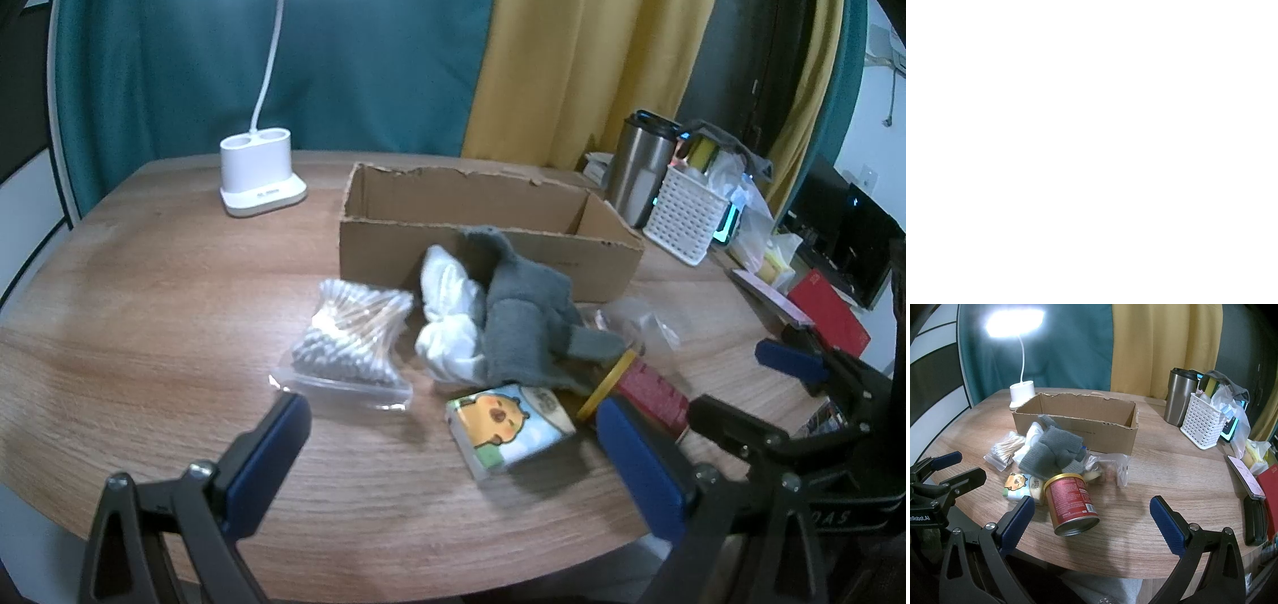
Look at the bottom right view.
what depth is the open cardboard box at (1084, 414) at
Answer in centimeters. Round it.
approximately 35 cm

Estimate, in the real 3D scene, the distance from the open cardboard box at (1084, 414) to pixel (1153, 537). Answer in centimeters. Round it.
approximately 31 cm

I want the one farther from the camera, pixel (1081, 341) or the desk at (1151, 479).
pixel (1081, 341)

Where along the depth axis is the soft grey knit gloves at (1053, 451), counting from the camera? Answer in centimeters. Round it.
approximately 21 cm

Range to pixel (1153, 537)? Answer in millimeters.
approximately 157 mm

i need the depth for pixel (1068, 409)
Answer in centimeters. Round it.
approximately 36 cm

